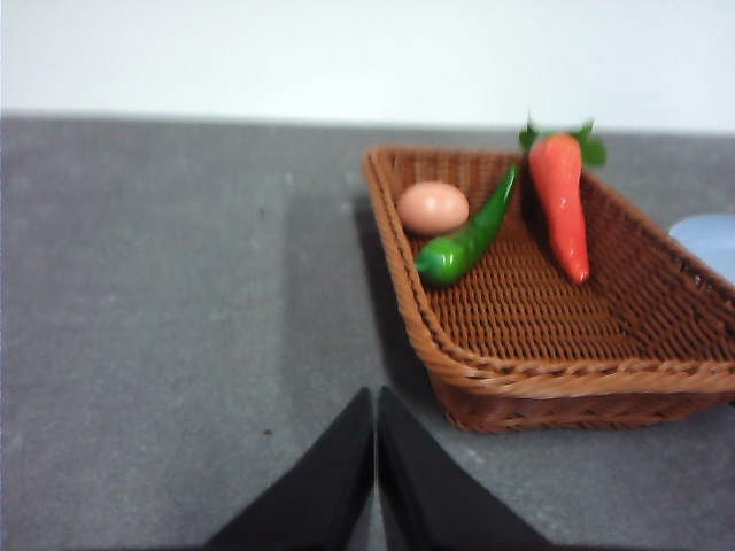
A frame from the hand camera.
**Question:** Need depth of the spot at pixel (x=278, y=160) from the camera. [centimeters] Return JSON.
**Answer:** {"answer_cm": 58.5}

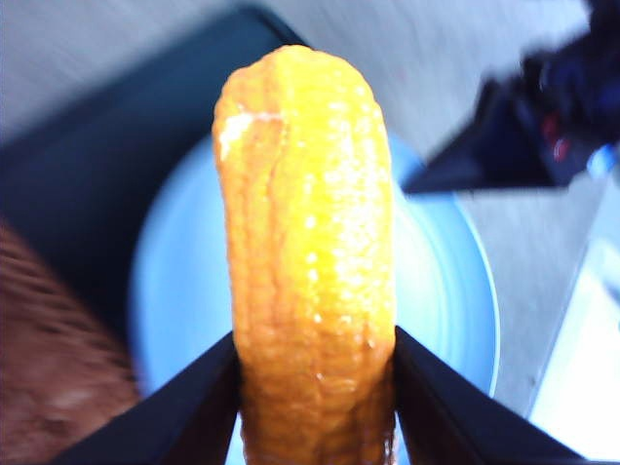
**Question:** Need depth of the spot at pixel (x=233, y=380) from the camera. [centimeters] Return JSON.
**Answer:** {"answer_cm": 10.8}

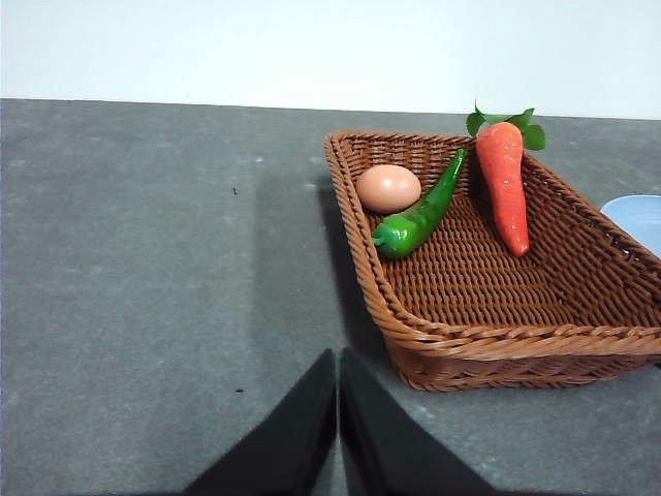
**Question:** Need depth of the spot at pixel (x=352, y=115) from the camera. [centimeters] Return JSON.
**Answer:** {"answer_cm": 72.1}

